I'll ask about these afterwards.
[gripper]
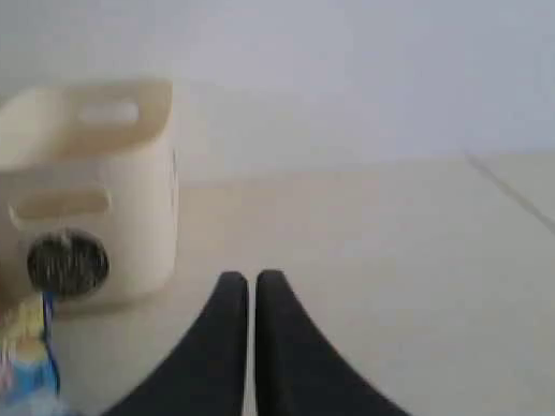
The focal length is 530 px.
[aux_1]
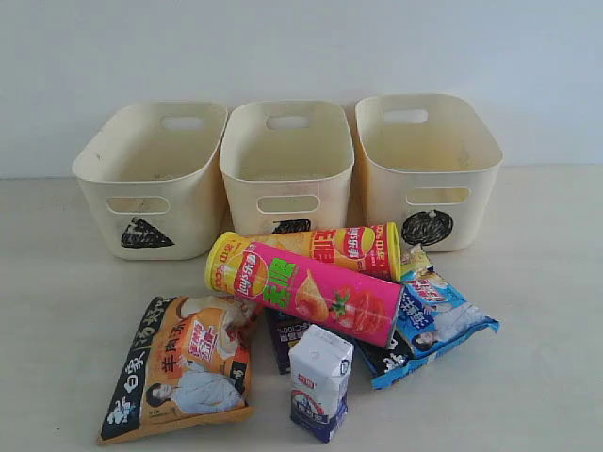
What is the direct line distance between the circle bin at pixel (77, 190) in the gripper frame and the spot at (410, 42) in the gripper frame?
43.5 cm
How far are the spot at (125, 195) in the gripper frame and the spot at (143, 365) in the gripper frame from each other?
13.4 cm
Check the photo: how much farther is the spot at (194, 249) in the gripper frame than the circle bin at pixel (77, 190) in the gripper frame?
15.3 cm
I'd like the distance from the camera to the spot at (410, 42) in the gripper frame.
64.0 cm
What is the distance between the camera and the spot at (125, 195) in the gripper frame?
42.9 cm
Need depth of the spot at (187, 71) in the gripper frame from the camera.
62.4 cm
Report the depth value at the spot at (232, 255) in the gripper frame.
55.2 cm
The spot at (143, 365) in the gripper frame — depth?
42.1 cm
